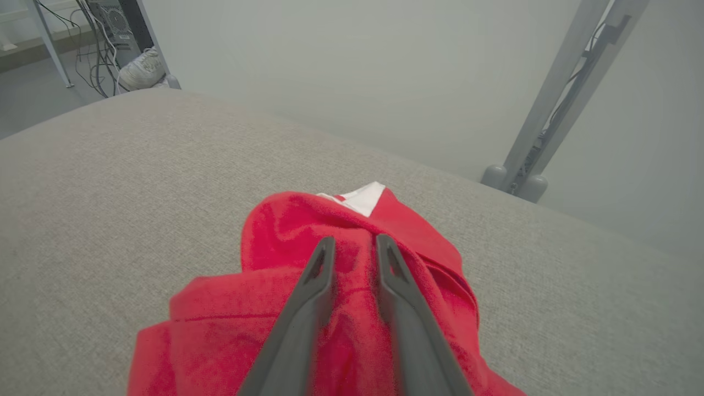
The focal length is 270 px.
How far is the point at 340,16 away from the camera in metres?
0.484

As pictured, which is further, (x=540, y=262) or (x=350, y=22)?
(x=350, y=22)

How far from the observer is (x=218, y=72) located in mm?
711

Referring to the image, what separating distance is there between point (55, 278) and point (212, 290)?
0.174m

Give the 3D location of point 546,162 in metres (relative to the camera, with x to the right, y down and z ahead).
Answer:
(0.351, -0.103, 0.482)

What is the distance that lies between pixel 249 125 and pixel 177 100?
0.157m

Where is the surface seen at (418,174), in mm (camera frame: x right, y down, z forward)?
(73, -49, 297)

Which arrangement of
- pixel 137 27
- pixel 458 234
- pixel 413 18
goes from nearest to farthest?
pixel 458 234, pixel 413 18, pixel 137 27

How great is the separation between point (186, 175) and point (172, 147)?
0.067 metres

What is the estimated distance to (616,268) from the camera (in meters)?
0.214

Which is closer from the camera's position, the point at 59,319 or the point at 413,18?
the point at 59,319

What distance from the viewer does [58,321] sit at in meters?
0.164

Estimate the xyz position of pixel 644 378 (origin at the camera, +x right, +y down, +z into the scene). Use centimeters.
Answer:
(17.4, 9.5, 15.0)

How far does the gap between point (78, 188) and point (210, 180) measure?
0.406 ft

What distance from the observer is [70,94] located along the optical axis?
1327mm

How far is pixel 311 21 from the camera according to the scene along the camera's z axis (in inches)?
20.23

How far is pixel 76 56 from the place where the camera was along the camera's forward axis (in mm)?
1578

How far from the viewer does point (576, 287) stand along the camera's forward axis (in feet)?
0.641

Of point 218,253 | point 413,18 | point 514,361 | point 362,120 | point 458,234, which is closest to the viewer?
point 514,361

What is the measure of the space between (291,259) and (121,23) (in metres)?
1.571

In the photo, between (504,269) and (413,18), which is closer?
(504,269)

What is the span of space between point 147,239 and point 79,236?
58 millimetres

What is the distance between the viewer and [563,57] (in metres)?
0.379
